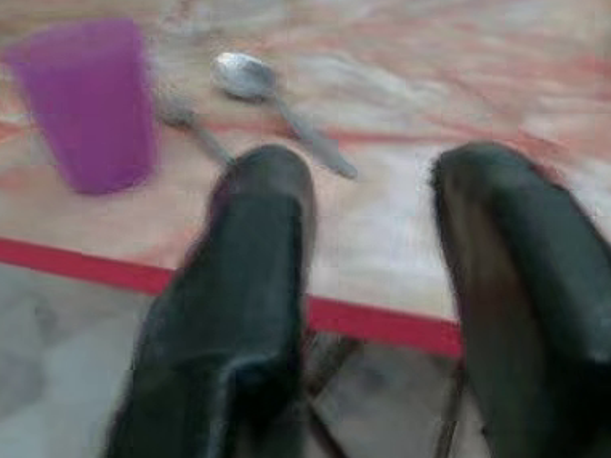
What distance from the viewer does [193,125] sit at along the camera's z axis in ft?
1.37

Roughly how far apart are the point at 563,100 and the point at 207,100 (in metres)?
0.24

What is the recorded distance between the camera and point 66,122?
316 millimetres

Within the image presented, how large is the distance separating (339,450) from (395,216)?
513 millimetres

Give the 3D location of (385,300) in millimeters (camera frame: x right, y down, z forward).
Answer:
(32, 28, 258)

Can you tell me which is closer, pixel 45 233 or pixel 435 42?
pixel 45 233

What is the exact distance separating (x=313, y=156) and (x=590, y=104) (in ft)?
0.57

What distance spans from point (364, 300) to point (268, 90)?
0.23m

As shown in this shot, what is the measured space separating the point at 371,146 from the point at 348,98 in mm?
75

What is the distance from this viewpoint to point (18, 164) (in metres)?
0.40

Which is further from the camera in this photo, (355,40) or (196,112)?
(355,40)

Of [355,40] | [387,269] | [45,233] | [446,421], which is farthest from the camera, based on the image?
[446,421]

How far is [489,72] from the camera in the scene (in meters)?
0.45

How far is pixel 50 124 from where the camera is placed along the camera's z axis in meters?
0.32

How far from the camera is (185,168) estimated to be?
371 millimetres

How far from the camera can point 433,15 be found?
22.64 inches

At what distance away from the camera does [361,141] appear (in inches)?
14.83

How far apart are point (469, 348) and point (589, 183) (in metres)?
0.25

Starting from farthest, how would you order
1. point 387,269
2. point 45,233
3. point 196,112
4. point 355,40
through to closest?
1. point 355,40
2. point 196,112
3. point 45,233
4. point 387,269

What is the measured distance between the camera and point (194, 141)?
39.9 centimetres

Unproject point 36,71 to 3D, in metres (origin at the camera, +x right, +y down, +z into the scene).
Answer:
(-0.129, -0.076, 0.299)

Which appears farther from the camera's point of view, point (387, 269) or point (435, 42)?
point (435, 42)

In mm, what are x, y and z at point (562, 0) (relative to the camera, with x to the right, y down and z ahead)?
(236, -210, 577)
